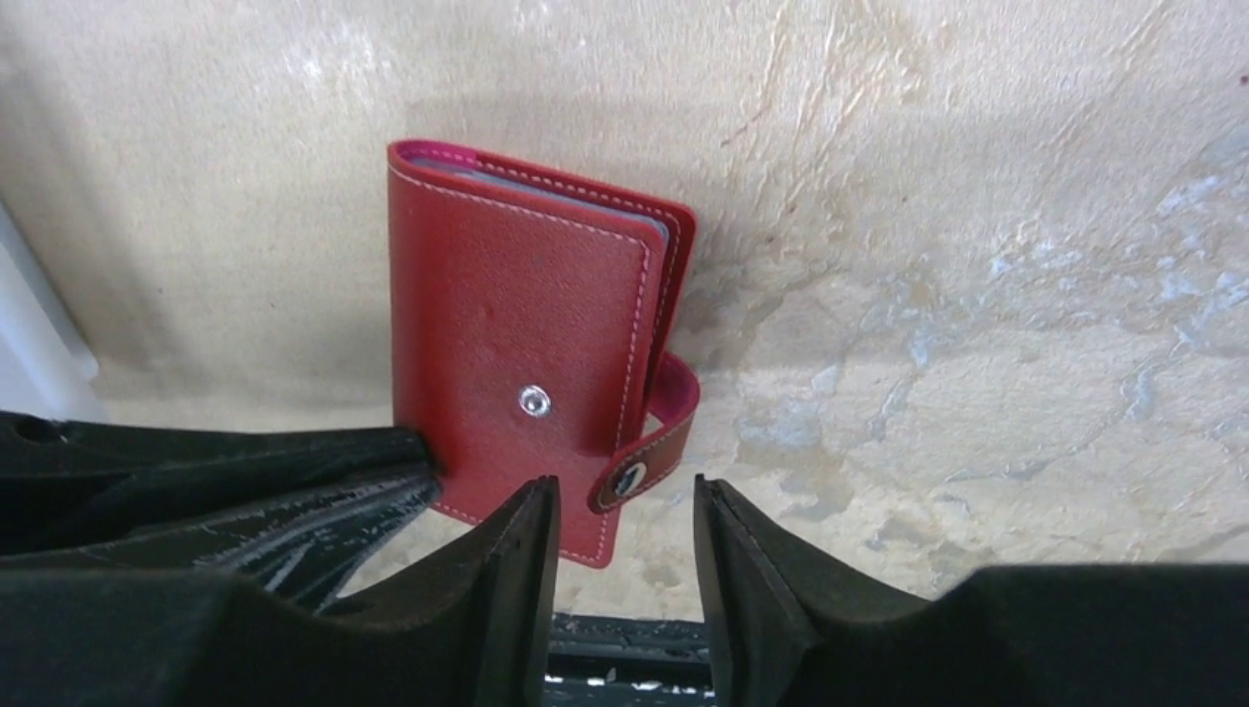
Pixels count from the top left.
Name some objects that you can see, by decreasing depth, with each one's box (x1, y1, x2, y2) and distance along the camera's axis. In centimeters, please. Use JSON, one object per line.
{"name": "white plastic object", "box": [0, 205, 106, 421], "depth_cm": 18.6}
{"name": "red leather wallet", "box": [387, 140, 700, 567], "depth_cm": 14.8}

